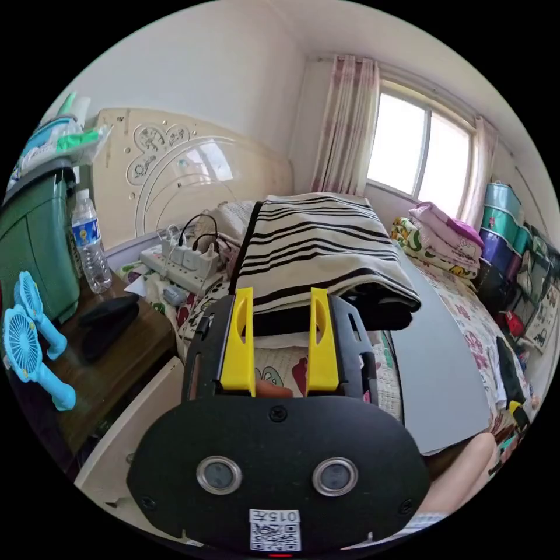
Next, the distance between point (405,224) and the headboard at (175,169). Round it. distance from point (405,224) to the headboard at (175,169) is roughly 1.83 metres
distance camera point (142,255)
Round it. Along the camera's viewing axis, point (142,255) is 0.45 metres out.
